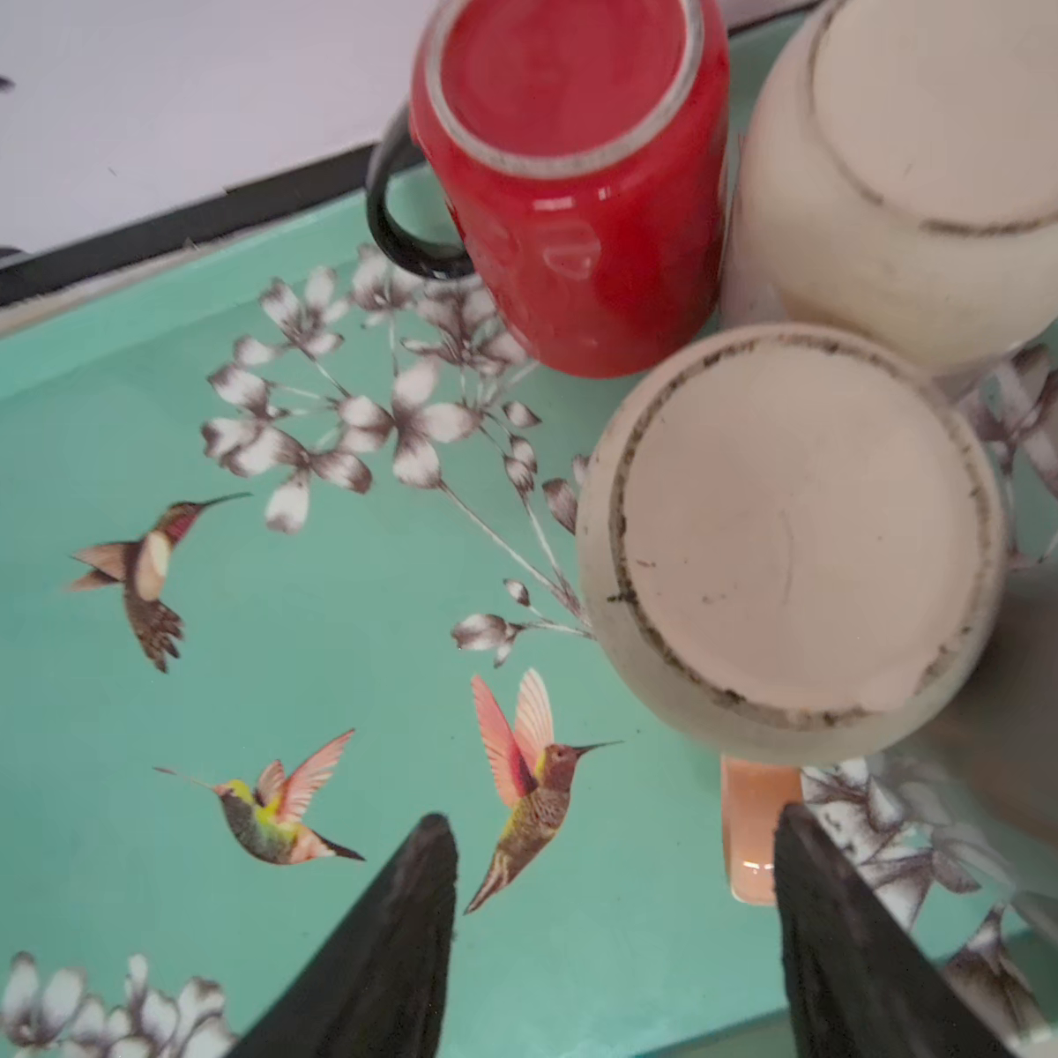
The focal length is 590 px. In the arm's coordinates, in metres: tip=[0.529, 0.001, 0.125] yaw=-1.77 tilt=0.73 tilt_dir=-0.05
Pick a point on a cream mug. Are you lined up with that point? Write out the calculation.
Cream mug: pixel (949, 145)
Going straight down, the gripper lands at: (647, 753)
Error right in the image ≈ 0.070 m
Error up in the image ≈ 0.118 m
Image right, in the arm's axes = (cos(yaw), sin(yaw)) = (cos(-1.77), sin(-1.77)) = (-0.198, -0.980)
Image up, in the arm's axes = (-sin(yaw), cos(yaw)) = (0.980, -0.198)
Move = error right · image right + error up · image up = 0.070 · (-0.198, -0.980) + 0.118 · (0.980, -0.198) = (0.102, -0.092) m
New position = tip + move = (0.529, 0.001) + (0.102, -0.092) = (0.631, -0.091) m
Distance to move = √(0.102² + (-0.092)²) = 0.137 m
Lined up (within 0.02 m)? 0.137 ≥ 0.02, so no
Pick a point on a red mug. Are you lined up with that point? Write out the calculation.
Red mug: pixel (567, 115)
Going straight down, the gripper lands at: (647, 753)
Error right in the image ≈ -0.009 m
Error up in the image ≈ 0.144 m
Image right, in the arm's axes = (cos(yaw), sin(yaw)) = (cos(-1.77), sin(-1.77)) = (-0.198, -0.980)
Image up, in the arm's axes = (-sin(yaw), cos(yaw)) = (0.980, -0.198)
Move = error right · image right + error up · image up = -0.009 · (-0.198, -0.980) + 0.144 · (0.980, -0.198) = (0.143, -0.020) m
New position = tip + move = (0.529, 0.001) + (0.143, -0.020) = (0.672, -0.019) m
Distance to move = √(0.143² + (-0.020)²) = 0.144 m
Lined up (within 0.02 m)? 0.144 ≥ 0.02, so no
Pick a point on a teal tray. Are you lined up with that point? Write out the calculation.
Teal tray: pixel (55, 879)
Going straight down, the gripper lands at: (647, 753)
Error right in the image ≈ -0.210 m
Error up in the image ≈ -0.040 m
Image right, in the arm's axes = (cos(yaw), sin(yaw)) = (cos(-1.77), sin(-1.77)) = (-0.198, -0.980)
Image up, in the arm's axes = (-sin(yaw), cos(yaw)) = (0.980, -0.198)
Move = error right · image right + error up · image up = -0.210 · (-0.198, -0.980) + (-0.040) · (0.980, -0.198) = (0.002, 0.214) m
New position = tip + move = (0.529, 0.001) + (0.002, 0.214) = (0.531, 0.215) m
Distance to move = √(0.002² + 0.214²) = 0.214 m
Lined up (within 0.02 m)? 0.214 ≥ 0.02, so no
